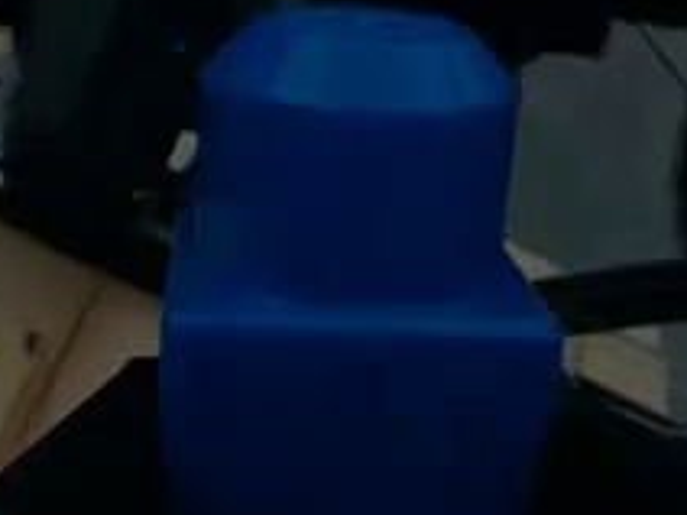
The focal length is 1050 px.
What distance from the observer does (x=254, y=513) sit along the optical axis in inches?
3.36

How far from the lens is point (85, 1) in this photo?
0.093m

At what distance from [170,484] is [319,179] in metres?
0.027

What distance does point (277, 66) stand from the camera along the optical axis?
3.26 inches

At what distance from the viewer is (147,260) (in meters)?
0.515

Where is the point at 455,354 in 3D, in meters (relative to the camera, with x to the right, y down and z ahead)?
(0.008, 0.007, 0.083)

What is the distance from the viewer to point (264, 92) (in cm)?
8.1

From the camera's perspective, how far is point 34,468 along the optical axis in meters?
0.077

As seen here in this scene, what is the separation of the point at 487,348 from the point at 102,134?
0.039m

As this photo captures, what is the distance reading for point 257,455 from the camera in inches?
3.29

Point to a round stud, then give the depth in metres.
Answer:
(351, 367), 0.082 metres

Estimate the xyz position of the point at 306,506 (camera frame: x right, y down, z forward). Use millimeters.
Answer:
(-3, 20, 85)

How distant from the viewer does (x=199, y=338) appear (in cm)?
8.0

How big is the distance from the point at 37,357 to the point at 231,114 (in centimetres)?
40.2

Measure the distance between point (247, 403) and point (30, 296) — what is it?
0.424 m
